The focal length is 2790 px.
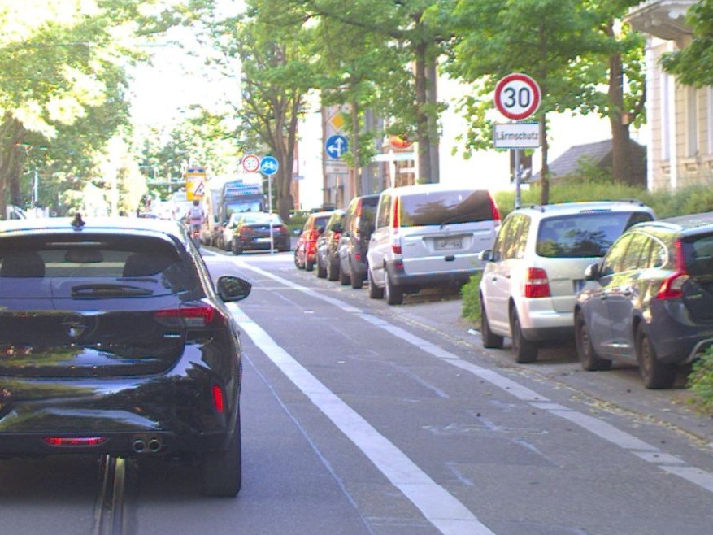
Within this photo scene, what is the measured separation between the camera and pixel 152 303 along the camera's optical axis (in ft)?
44.6

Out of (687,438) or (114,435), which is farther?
(687,438)

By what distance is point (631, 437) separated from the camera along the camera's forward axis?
64.9 feet

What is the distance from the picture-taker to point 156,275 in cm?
1379

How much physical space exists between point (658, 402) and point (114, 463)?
10651 millimetres

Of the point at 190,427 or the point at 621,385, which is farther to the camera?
the point at 621,385

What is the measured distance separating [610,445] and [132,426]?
618 cm

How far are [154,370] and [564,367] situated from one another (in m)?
14.9

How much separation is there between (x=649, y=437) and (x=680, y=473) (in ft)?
8.68

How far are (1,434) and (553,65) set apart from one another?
80.5ft

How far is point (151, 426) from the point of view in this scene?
1344 cm

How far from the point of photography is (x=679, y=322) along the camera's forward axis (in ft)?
78.6

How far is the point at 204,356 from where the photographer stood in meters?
13.6

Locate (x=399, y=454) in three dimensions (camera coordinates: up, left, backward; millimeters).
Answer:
(-1162, -269, -17441)

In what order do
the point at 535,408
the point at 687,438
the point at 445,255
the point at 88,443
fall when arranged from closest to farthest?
the point at 88,443 → the point at 687,438 → the point at 535,408 → the point at 445,255

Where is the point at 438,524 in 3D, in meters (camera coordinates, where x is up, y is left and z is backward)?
(-1.25, -0.40, -13.68)

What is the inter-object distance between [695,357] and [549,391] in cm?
148

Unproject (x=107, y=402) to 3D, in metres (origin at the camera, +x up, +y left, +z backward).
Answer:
(-0.65, 1.20, -13.41)

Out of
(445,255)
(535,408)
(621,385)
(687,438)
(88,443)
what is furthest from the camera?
(445,255)

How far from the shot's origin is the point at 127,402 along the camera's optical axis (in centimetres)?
1329

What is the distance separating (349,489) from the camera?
15.2 meters

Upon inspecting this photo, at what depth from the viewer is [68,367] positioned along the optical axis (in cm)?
1359

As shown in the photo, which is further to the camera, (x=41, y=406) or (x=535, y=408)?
(x=535, y=408)
